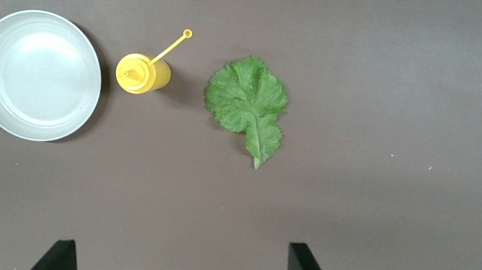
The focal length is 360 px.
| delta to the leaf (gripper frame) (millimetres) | right by 72 / up by 46 / forward by 390 |
